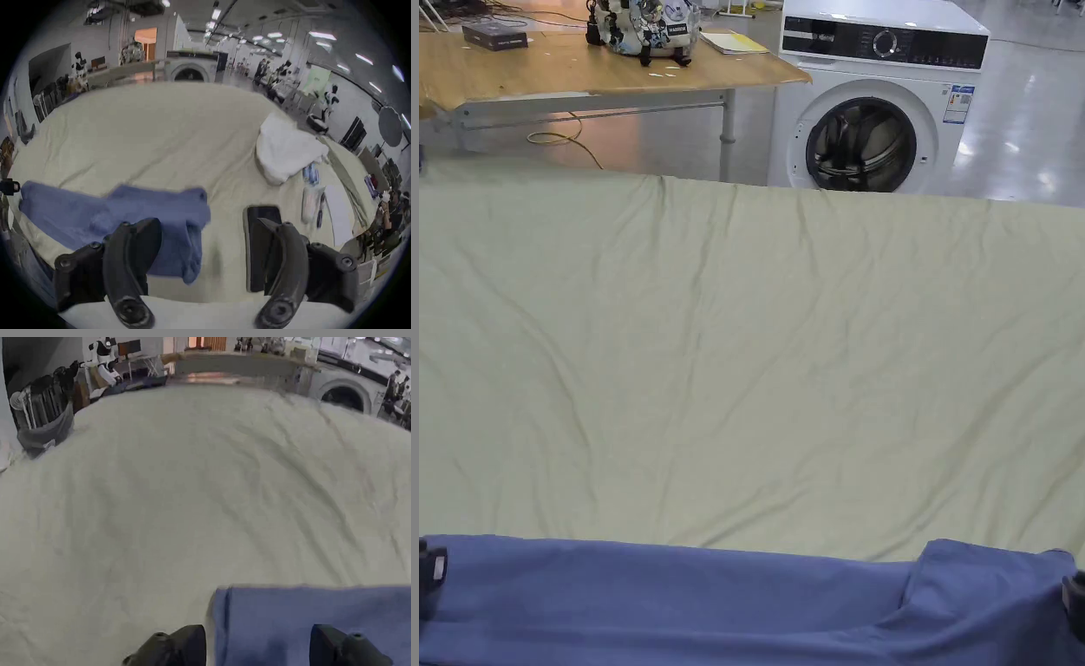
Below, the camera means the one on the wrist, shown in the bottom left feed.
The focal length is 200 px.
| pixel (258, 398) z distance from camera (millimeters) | 640 |
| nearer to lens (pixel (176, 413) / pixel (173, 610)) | pixel (173, 610) |
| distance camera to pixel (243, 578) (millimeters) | 178 |
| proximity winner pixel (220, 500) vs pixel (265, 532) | pixel (265, 532) |
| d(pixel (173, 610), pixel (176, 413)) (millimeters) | 471 |
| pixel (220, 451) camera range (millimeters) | 340 |
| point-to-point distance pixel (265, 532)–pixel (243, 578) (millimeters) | 64 |
